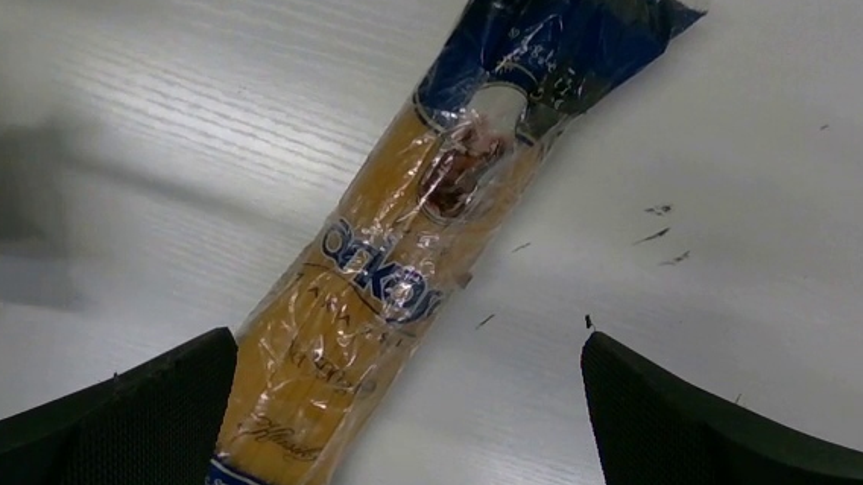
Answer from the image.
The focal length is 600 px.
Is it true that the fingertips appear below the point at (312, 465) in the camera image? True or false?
False
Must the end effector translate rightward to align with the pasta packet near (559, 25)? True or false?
True
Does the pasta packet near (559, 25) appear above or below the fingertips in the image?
Above
